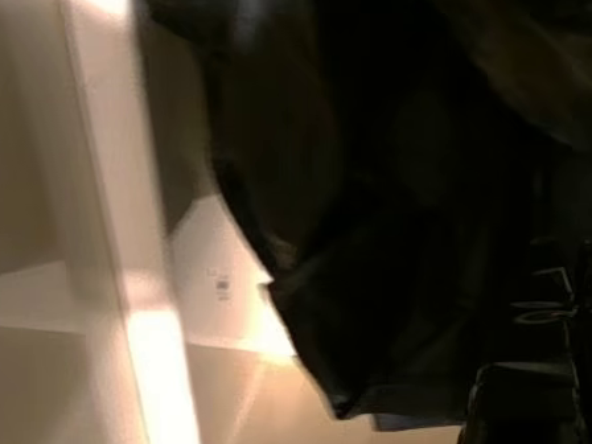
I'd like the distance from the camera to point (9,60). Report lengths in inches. Point (9,60) sits 7.2 inches from the camera.
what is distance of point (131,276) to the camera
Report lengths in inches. The camera sees point (131,276) at a depth of 8.9 inches.
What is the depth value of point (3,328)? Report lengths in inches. From the viewpoint of this photo, point (3,328) is 7.1 inches away.
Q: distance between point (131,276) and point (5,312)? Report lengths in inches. The segment joining point (131,276) and point (5,312) has a length of 1.8 inches.
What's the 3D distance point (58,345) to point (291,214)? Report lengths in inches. The distance from point (58,345) to point (291,214) is 2.4 inches.
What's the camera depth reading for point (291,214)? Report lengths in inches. The z-distance from the camera to point (291,214) is 7.0 inches.
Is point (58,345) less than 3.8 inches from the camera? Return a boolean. false
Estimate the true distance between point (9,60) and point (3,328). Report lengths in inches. In the real scene, point (9,60) and point (3,328) are separated by 2.0 inches, point to point.
